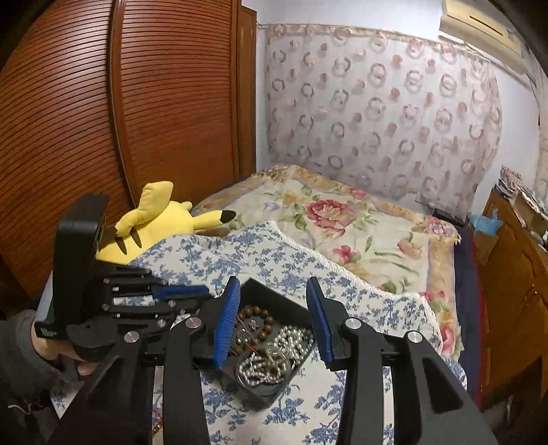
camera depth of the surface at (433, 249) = 0.821 meters
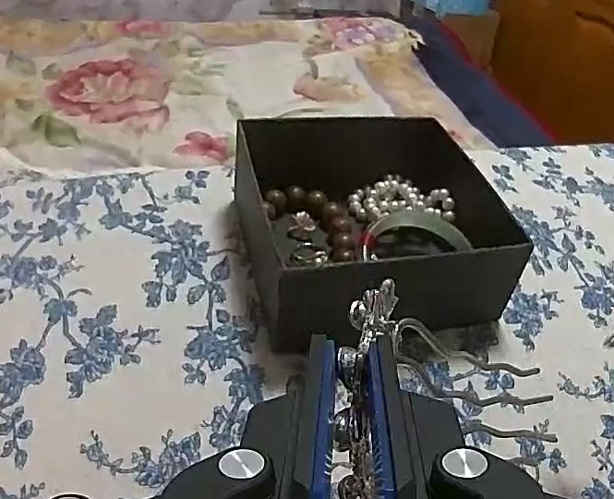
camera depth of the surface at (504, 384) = 0.268 meters
